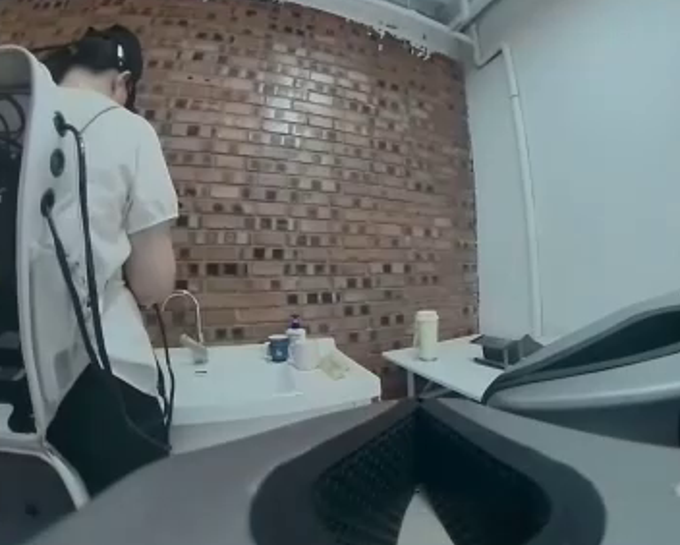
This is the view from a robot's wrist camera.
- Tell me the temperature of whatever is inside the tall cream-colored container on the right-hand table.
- I can't tell the temperature of its contents from a photo.
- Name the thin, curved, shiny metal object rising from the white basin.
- A faucet
- What depth does the camera see pixel (234, 167) at, in feet?
- 4.1 feet
- What's the depth of the spot at (267, 379) in this frame, in feet?
- 3.1 feet
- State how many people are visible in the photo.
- One person
